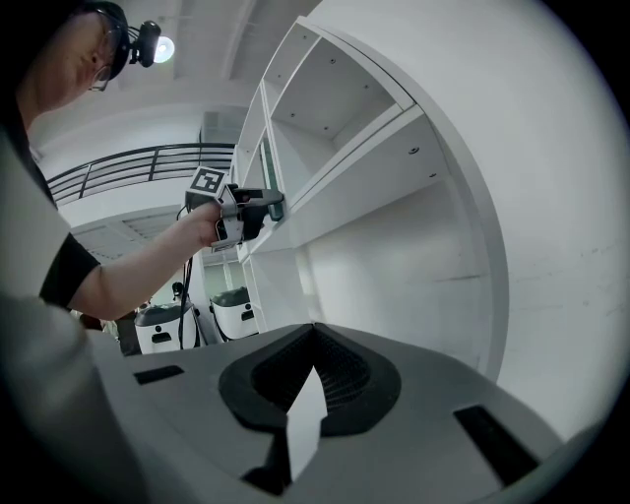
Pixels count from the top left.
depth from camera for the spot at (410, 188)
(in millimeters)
282 millimeters
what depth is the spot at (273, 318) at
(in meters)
0.632 meters
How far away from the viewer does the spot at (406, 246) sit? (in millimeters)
368 millimeters
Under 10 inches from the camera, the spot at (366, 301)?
no
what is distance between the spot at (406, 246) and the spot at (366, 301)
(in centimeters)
24.6 centimeters
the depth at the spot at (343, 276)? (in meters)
0.595 meters
